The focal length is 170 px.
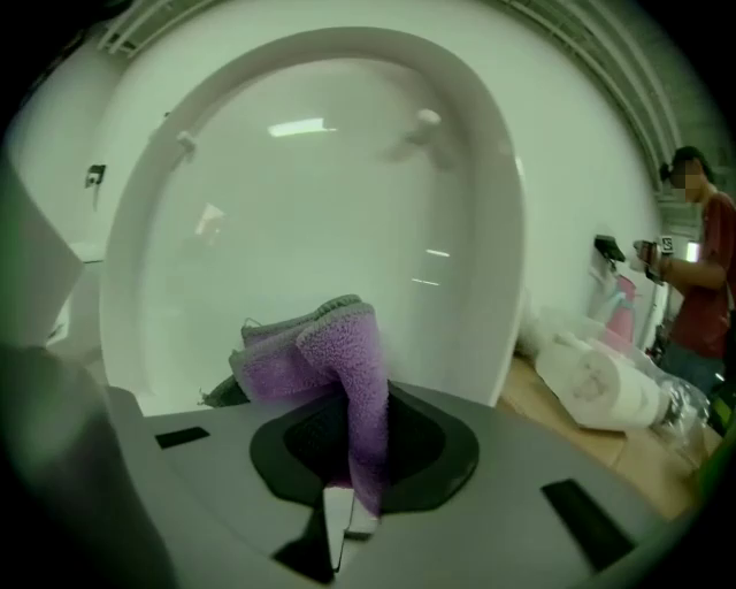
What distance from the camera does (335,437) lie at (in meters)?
0.075

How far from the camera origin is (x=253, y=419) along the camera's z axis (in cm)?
5.2

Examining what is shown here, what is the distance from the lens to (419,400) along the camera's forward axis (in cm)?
7.5

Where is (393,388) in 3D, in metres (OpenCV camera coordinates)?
(0.013, 0.051, 0.089)

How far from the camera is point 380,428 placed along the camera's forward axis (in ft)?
0.273

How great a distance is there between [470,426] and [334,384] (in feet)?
0.244

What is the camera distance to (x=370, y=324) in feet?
0.313

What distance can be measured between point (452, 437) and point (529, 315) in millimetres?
218

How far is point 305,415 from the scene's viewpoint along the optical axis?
2.39 inches

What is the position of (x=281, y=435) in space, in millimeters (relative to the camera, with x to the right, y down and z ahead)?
(-30, 48, 46)

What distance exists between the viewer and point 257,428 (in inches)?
1.85

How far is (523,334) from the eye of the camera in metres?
0.171

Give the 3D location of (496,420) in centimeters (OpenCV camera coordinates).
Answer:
(5.0, 4.9, 5.1)

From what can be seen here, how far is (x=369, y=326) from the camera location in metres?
0.095
